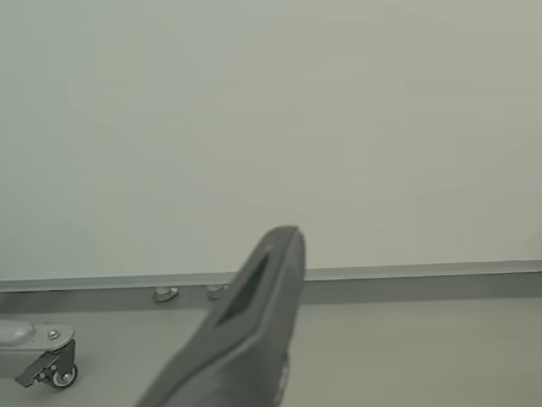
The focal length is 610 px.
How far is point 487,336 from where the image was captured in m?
0.740

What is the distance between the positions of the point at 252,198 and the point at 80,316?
363mm

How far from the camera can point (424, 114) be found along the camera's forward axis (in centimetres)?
67.6

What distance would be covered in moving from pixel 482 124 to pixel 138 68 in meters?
0.404

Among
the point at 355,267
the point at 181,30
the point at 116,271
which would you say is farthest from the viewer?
the point at 116,271

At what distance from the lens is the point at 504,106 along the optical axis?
644 millimetres

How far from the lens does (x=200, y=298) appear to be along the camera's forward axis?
95.6 centimetres

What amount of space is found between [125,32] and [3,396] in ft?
1.630

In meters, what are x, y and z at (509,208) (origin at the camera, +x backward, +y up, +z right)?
(-0.706, -0.007, 0.294)

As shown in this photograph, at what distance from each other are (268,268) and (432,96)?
1.975 ft

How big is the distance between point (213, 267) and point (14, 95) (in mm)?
323

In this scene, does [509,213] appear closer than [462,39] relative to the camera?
No

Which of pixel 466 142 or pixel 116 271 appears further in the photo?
pixel 116 271

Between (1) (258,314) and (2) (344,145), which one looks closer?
(1) (258,314)

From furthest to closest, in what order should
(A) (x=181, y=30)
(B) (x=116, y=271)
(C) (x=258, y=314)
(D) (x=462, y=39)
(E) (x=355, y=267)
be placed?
(B) (x=116, y=271), (E) (x=355, y=267), (A) (x=181, y=30), (D) (x=462, y=39), (C) (x=258, y=314)

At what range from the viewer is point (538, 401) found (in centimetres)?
63.6

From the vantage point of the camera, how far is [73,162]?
0.830 metres

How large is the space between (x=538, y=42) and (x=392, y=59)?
0.525 feet

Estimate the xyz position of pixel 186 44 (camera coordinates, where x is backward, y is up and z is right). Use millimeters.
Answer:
(-710, 178, -91)

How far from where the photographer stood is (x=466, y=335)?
749 mm

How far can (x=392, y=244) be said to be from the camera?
776 mm

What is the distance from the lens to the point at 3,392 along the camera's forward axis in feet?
2.842

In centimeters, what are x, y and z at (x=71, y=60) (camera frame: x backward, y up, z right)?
(-75.6, 16.5, -22.4)
